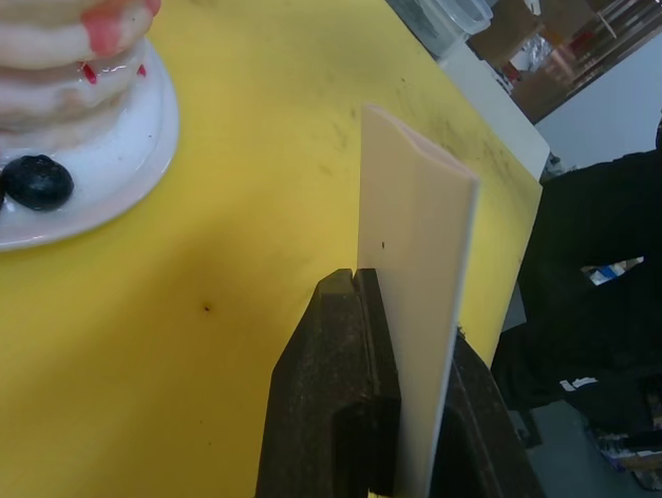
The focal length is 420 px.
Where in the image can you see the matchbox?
[413,314]

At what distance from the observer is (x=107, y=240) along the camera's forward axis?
0.12 meters

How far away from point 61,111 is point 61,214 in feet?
0.09

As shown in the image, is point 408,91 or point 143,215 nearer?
point 143,215

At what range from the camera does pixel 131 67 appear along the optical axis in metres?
0.12

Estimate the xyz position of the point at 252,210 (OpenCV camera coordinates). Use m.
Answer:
(-0.030, -0.015, 0.161)

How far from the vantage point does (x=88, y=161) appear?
0.378ft

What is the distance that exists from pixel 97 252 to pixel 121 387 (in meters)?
0.04

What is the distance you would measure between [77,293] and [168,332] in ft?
0.08

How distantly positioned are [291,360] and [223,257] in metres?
0.08

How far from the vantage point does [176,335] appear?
117 millimetres

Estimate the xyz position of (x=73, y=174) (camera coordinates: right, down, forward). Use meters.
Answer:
(-0.069, -0.020, 0.111)

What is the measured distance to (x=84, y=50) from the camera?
3.76 inches

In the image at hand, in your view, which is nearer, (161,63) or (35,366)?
(35,366)

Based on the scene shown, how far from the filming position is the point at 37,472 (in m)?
0.09

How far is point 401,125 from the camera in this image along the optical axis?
71mm

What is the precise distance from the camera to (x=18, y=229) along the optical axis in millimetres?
98

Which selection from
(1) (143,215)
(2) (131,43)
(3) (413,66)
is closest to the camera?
(2) (131,43)
